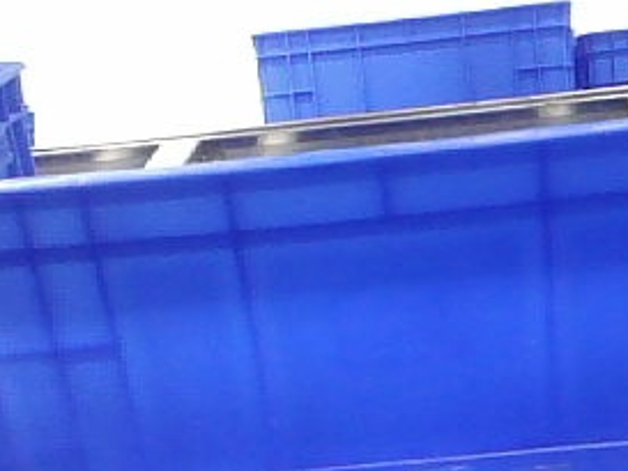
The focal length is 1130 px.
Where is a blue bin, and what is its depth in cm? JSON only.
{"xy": [486, 53], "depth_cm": 156.7}
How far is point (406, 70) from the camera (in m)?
1.57
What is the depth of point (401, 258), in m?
0.51
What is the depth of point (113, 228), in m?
0.51
